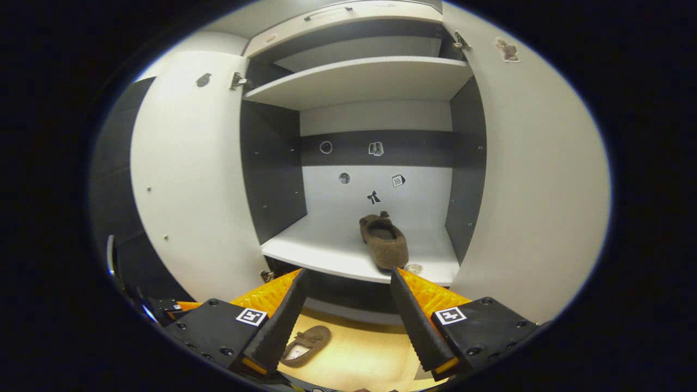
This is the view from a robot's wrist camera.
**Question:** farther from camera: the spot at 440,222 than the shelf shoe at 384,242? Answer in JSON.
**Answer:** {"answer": true}

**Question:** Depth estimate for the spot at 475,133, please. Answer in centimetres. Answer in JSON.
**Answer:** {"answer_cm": 25.0}

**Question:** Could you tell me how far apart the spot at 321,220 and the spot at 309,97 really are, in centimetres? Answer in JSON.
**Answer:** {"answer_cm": 44.8}

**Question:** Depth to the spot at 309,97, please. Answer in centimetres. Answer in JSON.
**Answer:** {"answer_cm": 39.5}

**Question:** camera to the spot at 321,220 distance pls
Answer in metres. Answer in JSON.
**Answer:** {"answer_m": 0.589}

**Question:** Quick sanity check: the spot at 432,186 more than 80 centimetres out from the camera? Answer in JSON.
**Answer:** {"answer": false}

